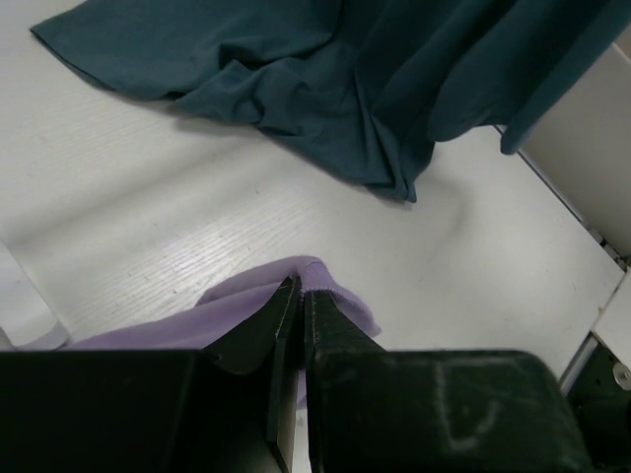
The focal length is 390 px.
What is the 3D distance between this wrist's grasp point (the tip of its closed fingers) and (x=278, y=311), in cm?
4.5

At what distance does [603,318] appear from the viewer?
0.47 meters

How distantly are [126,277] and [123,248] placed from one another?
25 mm

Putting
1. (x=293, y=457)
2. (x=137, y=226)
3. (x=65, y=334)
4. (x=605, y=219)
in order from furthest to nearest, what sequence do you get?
(x=605, y=219) > (x=137, y=226) > (x=293, y=457) > (x=65, y=334)

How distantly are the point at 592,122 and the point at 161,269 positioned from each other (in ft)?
1.87

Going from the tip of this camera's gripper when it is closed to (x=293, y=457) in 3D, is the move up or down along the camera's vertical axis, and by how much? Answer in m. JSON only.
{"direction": "down", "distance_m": 0.153}

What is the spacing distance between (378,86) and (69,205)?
0.34 meters

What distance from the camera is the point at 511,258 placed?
466mm

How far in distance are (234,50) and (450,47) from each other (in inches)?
8.58

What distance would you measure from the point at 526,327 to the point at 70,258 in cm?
46.0

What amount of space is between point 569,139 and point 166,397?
65.4cm

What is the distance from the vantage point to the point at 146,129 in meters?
0.37

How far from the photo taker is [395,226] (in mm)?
427

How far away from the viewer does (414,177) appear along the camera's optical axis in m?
0.43

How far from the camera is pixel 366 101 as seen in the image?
1.470 feet

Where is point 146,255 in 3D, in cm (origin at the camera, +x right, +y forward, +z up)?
(-14.6, 32.6, -1.2)

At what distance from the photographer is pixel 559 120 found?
54.4 cm

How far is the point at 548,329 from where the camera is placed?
17.40 inches

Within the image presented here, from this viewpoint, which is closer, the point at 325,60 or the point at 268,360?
the point at 268,360

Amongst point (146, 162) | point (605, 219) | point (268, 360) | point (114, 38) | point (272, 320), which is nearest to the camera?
point (268, 360)

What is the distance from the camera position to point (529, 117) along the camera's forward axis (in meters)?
0.34

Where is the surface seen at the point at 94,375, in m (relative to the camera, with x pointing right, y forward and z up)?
(-0.019, 0.032, -0.011)

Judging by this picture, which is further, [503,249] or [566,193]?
[566,193]

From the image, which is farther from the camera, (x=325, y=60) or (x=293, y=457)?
(x=325, y=60)

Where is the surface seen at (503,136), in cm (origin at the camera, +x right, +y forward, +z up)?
(17.6, 36.4, 10.0)

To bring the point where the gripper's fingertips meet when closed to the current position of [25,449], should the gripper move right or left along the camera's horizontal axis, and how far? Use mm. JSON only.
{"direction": "left", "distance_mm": 16}

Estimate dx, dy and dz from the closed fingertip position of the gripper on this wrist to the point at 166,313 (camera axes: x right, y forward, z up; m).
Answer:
(-0.118, 0.164, -0.042)
